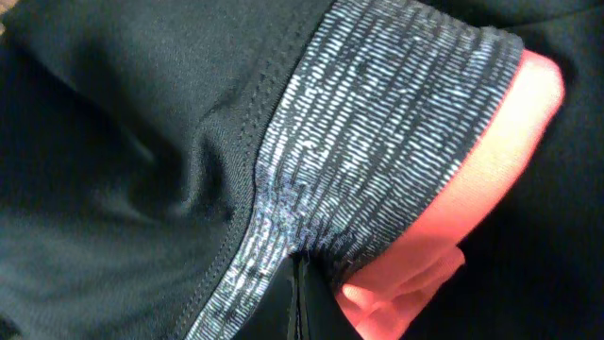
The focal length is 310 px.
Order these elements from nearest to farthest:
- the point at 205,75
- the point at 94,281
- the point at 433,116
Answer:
the point at 433,116 → the point at 205,75 → the point at 94,281

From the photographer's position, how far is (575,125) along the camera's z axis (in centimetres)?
8.7

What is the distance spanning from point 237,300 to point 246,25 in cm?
8.8

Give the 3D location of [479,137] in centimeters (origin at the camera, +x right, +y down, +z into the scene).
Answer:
(4.6, -0.8, 7.7)

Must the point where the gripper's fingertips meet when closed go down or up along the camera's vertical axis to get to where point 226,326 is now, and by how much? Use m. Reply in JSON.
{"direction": "down", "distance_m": 0.019}

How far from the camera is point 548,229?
92 mm

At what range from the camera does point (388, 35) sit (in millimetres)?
81

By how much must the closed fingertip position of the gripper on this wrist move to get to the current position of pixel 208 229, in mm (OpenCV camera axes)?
(-34, -12, 19)

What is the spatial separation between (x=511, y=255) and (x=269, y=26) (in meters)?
0.104

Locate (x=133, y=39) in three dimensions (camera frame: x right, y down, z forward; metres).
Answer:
(-0.061, -0.048, 0.112)

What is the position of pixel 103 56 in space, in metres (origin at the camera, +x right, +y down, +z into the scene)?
(-0.077, -0.044, 0.119)

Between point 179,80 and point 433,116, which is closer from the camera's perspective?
point 433,116

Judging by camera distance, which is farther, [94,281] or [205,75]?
[94,281]

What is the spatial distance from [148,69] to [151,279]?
80mm

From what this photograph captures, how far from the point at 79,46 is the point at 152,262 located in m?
0.091

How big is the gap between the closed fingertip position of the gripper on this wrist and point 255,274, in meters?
0.014

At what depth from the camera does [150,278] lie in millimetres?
119

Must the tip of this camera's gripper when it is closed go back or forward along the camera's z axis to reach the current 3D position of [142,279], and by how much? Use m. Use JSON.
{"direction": "forward", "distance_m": 0.025}

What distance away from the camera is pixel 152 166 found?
0.125 metres

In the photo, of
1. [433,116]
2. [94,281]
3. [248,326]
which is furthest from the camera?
[94,281]

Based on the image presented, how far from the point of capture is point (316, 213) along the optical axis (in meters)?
0.088

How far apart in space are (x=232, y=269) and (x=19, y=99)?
4.68 inches

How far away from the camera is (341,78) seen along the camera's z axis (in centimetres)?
8.2

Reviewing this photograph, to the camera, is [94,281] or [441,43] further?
[94,281]

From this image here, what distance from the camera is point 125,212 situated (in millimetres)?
123

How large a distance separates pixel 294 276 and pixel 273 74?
0.056 meters

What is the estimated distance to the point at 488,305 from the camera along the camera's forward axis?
100mm
